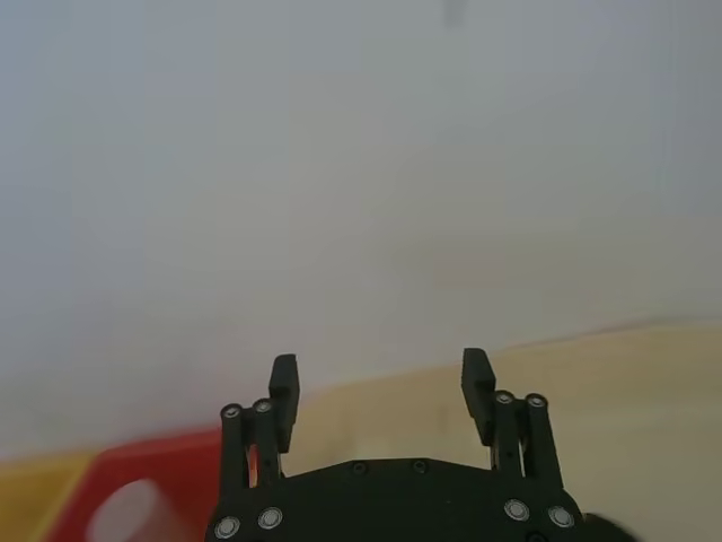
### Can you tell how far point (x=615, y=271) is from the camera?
Somewhere near 27.8 cm.

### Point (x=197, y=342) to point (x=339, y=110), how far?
Somewhere around 22.1 cm.

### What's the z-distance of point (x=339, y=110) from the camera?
Close to 23.3 cm.

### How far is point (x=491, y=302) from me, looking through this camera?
It's 30.3 cm away.

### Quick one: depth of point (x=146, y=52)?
Estimated at 22.2 cm.

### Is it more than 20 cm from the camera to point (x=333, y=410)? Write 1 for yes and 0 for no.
1

